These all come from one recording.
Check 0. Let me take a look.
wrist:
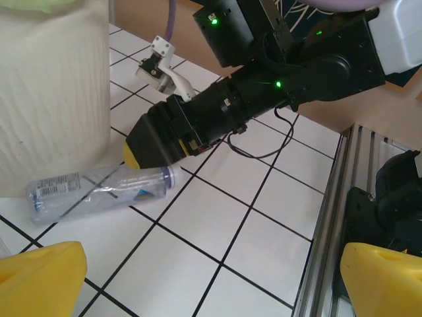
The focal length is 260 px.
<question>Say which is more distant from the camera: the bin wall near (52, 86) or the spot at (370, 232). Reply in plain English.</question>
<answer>The spot at (370, 232) is deeper.</answer>
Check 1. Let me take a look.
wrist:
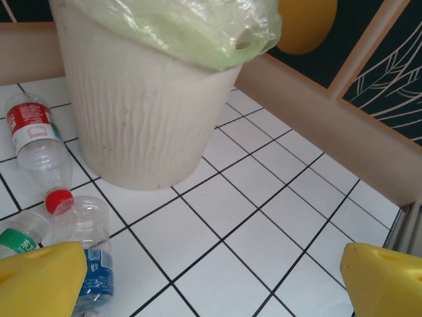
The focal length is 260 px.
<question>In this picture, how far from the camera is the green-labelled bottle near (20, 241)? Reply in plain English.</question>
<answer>279 mm from the camera.</answer>
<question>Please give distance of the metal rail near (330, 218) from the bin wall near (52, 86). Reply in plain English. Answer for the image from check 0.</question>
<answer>roughly 406 mm</answer>
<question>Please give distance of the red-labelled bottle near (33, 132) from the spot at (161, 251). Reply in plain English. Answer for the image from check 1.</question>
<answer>roughly 247 mm</answer>
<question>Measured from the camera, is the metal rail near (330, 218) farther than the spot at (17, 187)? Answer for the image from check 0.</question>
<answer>yes</answer>
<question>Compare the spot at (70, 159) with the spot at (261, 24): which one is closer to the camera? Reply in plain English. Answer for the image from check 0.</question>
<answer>It's the spot at (261, 24).</answer>
